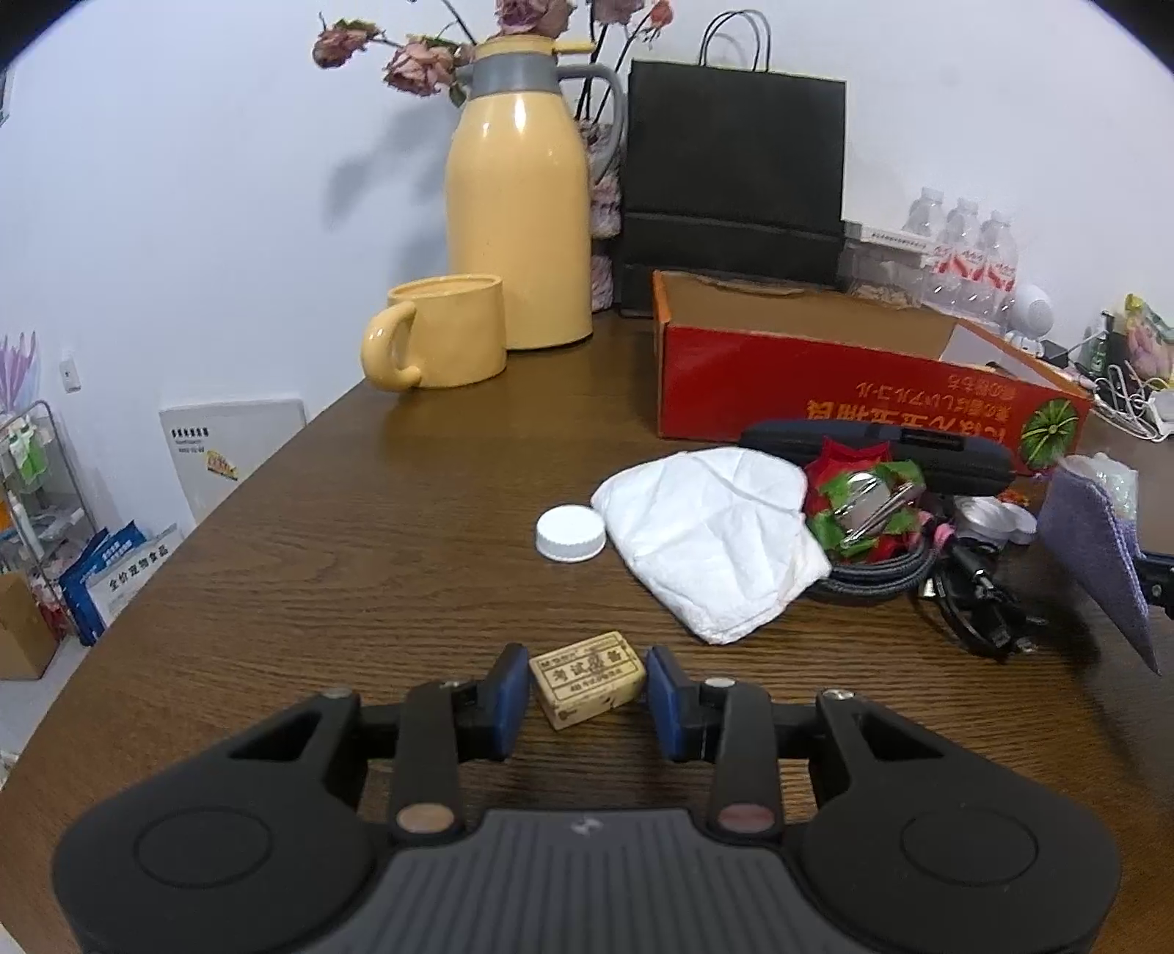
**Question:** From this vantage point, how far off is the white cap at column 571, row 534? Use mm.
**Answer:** 231 mm.

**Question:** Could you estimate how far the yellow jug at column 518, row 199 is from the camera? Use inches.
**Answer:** 16.3 in.

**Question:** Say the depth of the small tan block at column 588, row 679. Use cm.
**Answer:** 15.9 cm.

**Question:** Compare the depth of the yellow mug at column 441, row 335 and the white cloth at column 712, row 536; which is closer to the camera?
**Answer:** The white cloth.

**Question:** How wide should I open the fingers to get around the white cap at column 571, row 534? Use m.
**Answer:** 0.030 m.

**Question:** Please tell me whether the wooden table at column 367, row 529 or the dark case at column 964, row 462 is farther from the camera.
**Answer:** The wooden table.

